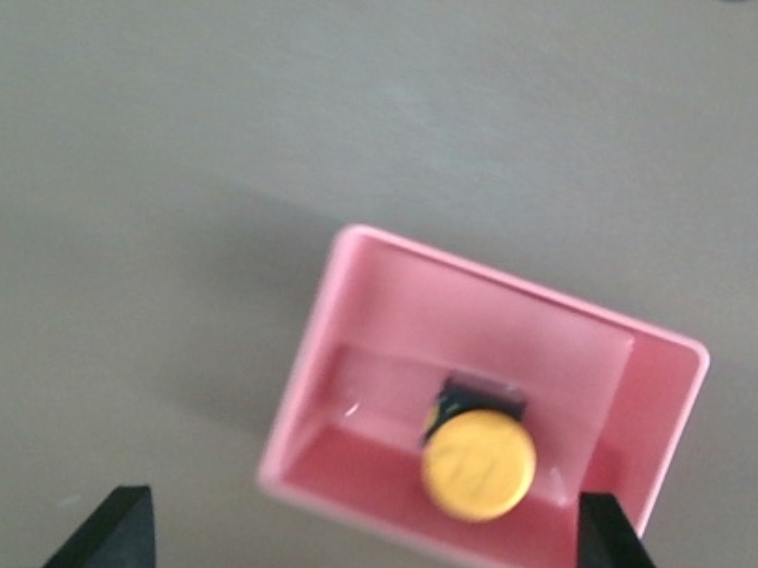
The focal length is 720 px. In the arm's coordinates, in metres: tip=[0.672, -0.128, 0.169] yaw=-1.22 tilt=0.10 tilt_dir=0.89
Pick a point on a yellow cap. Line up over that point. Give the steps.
Yellow cap: at (479, 459)
Spot straight below the gripper: (412, 364)
Gap right in the image ~ 0.027 m
Gap up in the image ~ -0.019 m
Image right, in the arm's axes = (cos(yaw), sin(yaw)) = (cos(-1.22), sin(-1.22)) = (0.344, -0.939)
Image up, in the arm's axes = (-sin(yaw), cos(yaw)) = (0.939, 0.344)
Move = gap right * image right + gap up * image up = 0.027 * (0.344, -0.939) + (-0.019) * (0.939, 0.344) = (-0.009, -0.032) m
New position = tip + move = (0.672, -0.128) + (-0.009, -0.032) = (0.663, -0.160) m
Distance to move = sqrt((-0.009)**2 + (-0.032)**2) = 0.033 m
Lined up to begin with (within 0.02 m)? 0.033 >= 0.02, so no
